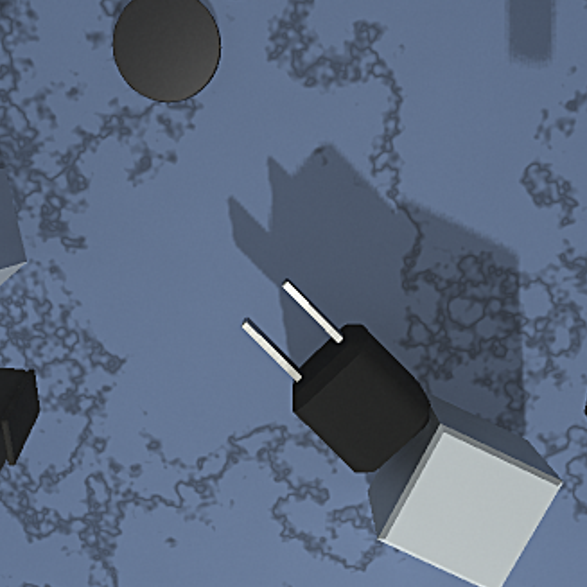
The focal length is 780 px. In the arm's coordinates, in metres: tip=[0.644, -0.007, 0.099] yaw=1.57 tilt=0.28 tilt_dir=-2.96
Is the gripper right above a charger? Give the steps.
Charger: at (352, 392)
Going straight down, the gripper lands at: (312, 341)
Gap right in the picture ≈ 0.008 m
Gap up in the picture ≈ -0.005 m
Picture right, in the arm's axes = (cos(yaw), sin(yaw)) = (cos(1.57), sin(1.57)) = (0.001, 1.000)
Picture up, in the arm's axes = (-sin(yaw), cos(yaw)) = (-1.000, 0.001)
Move = gap right × picture right + gap up × picture up = 0.008 × (0.001, 1.000) + (-0.005) × (-1.000, 0.001) = (0.005, 0.008) m
Goal = tip + move = (0.644, -0.007) + (0.005, 0.008) = (0.649, 0.001) m
Length of the move = √(0.005² + 0.008²) = 0.009 m
Lined up (within 0.02 m)? 0.009 < 0.02, so yes
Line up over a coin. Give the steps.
Coin: at (166, 45)
Going straight down, the gripper lands at: (312, 341)
Gap right in the picture ≈ -0.034 m
Gap up in the picture ≈ 0.068 m
Picture right, in the arm's axes = (cos(yaw), sin(yaw)) = (cos(1.57), sin(1.57)) = (0.001, 1.000)
Picture up, in the arm's axes = (-sin(yaw), cos(yaw)) = (-1.000, 0.001)
Move = gap right × picture right + gap up × picture up = -0.034 × (0.001, 1.000) + 0.068 × (-1.000, 0.001) = (-0.068, -0.034) m
Goal = tip + move = (0.644, -0.007) + (-0.068, -0.034) = (0.576, -0.041) m
Length of the move = √((-0.068)² + (-0.034)²) = 0.076 m
Already lined up (within 0.02 m)? 0.076 ≥ 0.02, so no
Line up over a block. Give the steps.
Block: at (462, 496)
Going straight down, the gripper lands at: (312, 341)
Gap right in the picture ≈ 0.031 m
Gap up in the picture ≈ -0.027 m
Picture right, in the arm's axes = (cos(yaw), sin(yaw)) = (cos(1.57), sin(1.57)) = (0.001, 1.000)
Picture up, in the arm's axes = (-sin(yaw), cos(yaw)) = (-1.000, 0.001)
Move = gap right × picture right + gap up × picture up = 0.031 × (0.001, 1.000) + (-0.027) × (-1.000, 0.001) = (0.027, 0.031) m
Goal = tip + move = (0.644, -0.007) + (0.027, 0.031) = (0.671, 0.024) m
Length of the move = √(0.027² + 0.031²) = 0.041 m
Already lined up (within 0.02 m)? 0.041 ≥ 0.02, so no
